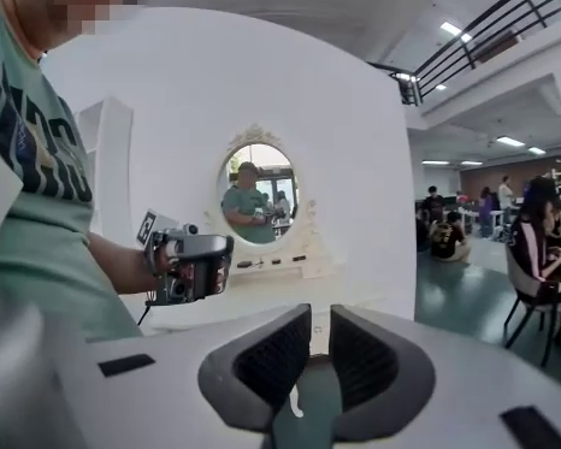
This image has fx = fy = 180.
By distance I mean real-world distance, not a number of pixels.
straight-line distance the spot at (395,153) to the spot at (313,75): 798 millimetres.
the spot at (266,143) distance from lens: 1017 millimetres.
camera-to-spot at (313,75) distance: 1007 millimetres.
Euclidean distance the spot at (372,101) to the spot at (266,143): 836 millimetres.
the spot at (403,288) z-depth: 1139 millimetres.
